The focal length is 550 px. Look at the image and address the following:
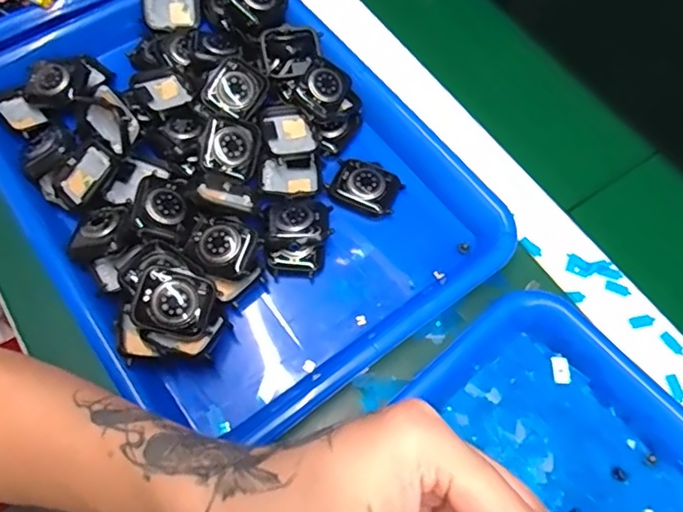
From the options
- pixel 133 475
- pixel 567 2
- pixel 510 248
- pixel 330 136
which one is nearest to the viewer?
pixel 133 475

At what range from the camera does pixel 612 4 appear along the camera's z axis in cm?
192.5

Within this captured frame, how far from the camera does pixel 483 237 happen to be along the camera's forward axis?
0.352 m

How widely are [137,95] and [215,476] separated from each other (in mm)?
280

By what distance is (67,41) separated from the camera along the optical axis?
0.400m

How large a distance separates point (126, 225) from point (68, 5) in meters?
0.202

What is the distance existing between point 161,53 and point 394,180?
0.651ft

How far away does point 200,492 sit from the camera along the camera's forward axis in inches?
7.96

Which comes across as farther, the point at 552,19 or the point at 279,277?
the point at 552,19

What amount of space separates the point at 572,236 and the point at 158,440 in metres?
0.290

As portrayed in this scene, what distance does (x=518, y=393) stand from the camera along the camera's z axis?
32.2 centimetres

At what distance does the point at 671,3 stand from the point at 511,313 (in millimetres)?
2054

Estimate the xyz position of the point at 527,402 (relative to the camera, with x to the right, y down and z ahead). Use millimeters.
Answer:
(108, 85, 320)

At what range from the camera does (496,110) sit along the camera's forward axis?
1.645 meters

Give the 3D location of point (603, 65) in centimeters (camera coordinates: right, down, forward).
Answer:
(98.9, -71.9, 209.2)

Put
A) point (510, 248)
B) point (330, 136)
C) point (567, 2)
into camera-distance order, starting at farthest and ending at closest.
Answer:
point (567, 2)
point (330, 136)
point (510, 248)

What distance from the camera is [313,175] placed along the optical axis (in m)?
0.380

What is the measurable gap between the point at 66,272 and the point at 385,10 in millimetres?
826

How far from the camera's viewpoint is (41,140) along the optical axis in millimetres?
364

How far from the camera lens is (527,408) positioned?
12.51 inches

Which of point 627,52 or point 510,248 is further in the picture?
point 627,52

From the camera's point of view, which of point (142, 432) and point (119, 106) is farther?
point (119, 106)

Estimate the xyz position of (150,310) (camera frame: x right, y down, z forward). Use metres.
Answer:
(-0.106, 0.030, 0.301)
